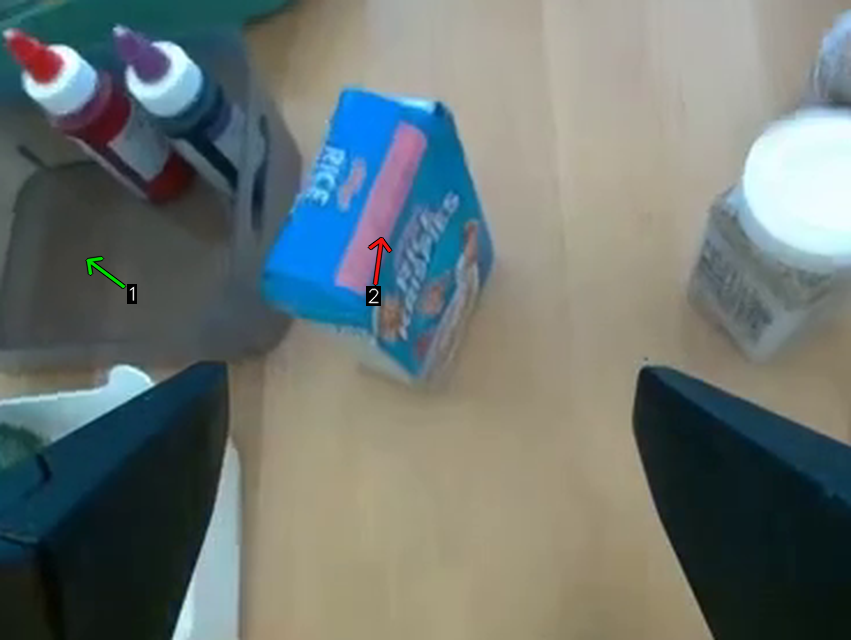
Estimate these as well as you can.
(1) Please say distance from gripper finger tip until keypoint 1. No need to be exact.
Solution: 336 mm
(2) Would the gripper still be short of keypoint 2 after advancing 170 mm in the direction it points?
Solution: No
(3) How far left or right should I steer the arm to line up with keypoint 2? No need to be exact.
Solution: 4 mm to the left
